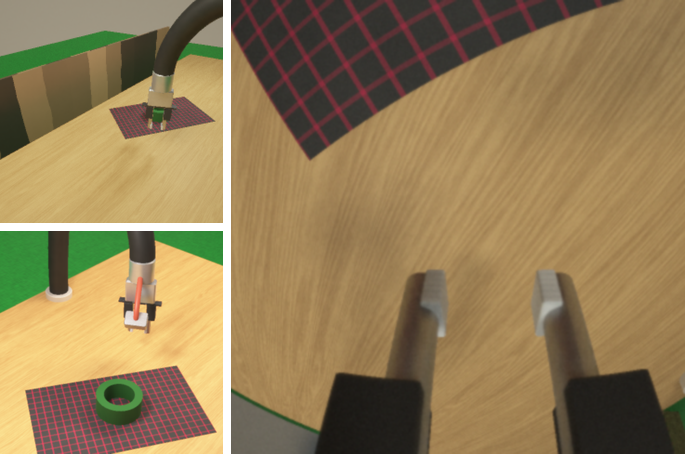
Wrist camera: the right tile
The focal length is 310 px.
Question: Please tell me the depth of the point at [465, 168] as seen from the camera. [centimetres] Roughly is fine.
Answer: 18cm.

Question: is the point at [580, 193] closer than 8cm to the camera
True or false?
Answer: False.

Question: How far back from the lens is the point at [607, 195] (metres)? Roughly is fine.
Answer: 0.18m.

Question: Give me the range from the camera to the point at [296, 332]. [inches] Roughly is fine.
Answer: 12in.

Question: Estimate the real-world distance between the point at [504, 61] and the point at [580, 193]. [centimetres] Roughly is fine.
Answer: 9cm.

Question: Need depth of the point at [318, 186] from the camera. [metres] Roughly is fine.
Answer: 0.19m.

